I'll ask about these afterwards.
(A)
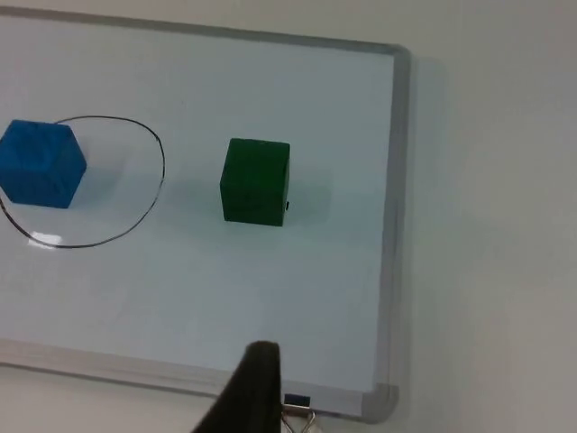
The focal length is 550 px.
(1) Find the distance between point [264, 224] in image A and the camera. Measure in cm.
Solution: 45.3
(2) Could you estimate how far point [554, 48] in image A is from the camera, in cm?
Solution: 59.3
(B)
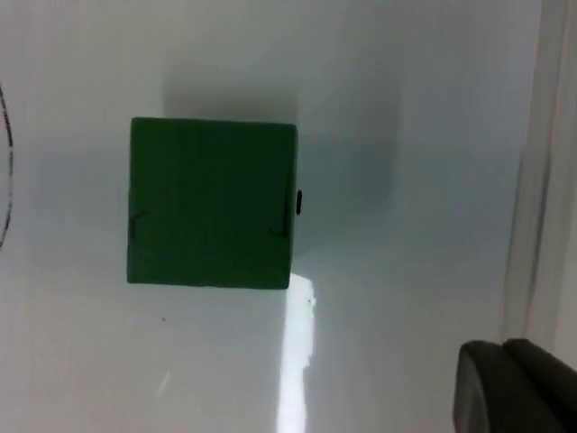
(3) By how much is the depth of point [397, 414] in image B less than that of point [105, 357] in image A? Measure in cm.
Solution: 16.7
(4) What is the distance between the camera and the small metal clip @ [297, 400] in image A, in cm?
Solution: 37.3
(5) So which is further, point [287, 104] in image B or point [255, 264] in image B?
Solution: point [287, 104] in image B
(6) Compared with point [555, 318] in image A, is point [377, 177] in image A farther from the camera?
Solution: Yes
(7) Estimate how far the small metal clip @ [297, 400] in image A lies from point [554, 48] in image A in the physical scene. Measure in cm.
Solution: 47.2
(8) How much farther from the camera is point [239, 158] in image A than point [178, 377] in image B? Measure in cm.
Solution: 20.3
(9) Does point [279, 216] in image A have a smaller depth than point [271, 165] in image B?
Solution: No
